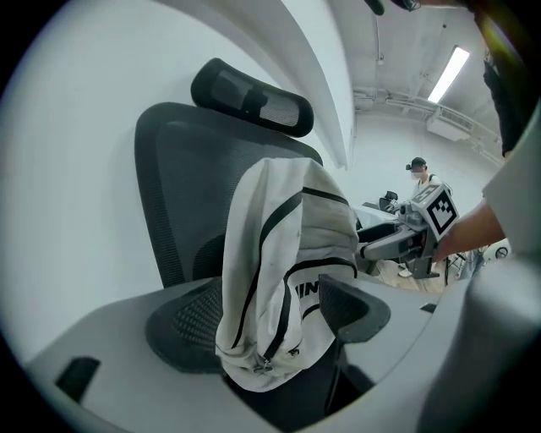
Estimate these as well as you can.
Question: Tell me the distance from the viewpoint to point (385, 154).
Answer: 221 centimetres

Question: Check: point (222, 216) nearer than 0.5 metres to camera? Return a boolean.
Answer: true

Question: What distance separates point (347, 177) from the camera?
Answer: 286 centimetres

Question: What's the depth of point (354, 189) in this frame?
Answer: 281 centimetres

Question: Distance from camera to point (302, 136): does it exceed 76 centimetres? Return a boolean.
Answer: false

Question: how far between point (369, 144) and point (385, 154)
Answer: 44 centimetres

